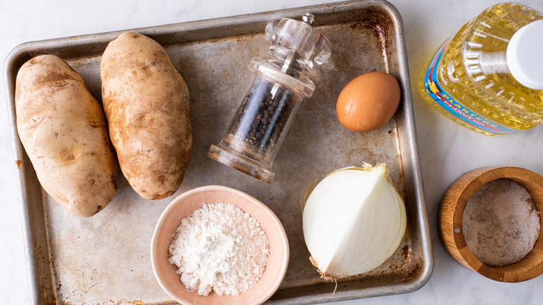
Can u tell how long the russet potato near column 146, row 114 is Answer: Estimated 13.1 cm.
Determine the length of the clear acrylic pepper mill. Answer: Around 14.1 cm, longest side.
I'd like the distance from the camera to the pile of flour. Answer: 35.2 cm, roughly.
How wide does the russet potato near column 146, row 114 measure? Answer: Approximately 6.3 cm.
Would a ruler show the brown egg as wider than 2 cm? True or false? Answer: True.
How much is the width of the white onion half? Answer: I'd put it at 8.0 cm.
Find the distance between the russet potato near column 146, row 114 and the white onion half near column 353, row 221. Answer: Just about 17.7 cm.
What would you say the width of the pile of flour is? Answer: Roughly 8.1 cm.
